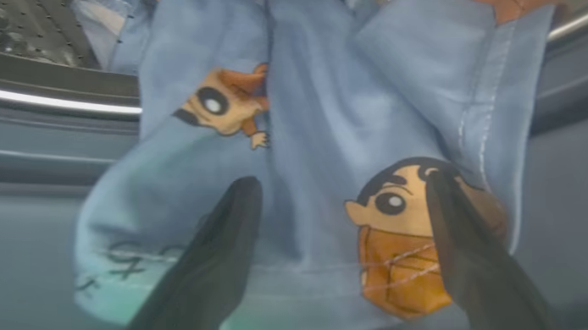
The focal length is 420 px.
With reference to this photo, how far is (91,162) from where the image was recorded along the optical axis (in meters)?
0.14

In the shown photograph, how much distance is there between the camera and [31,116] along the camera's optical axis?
143mm

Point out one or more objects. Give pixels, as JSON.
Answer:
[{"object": "blue garment", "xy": [323, 96]}]

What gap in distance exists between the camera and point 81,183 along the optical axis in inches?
5.51

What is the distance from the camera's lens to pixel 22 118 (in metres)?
0.14

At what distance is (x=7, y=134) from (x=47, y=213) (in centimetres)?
2.9

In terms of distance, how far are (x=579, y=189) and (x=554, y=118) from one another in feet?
0.08

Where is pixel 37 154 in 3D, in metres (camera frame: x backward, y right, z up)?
(-0.139, -0.078, 0.004)

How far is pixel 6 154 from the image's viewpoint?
0.13 metres

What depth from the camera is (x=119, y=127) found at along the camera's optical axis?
0.15 m

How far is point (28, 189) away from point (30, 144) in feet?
0.05

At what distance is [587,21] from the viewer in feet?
0.39

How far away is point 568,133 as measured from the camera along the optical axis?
116 mm

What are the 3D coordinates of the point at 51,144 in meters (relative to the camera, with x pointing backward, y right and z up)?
(-0.142, -0.076, 0.007)
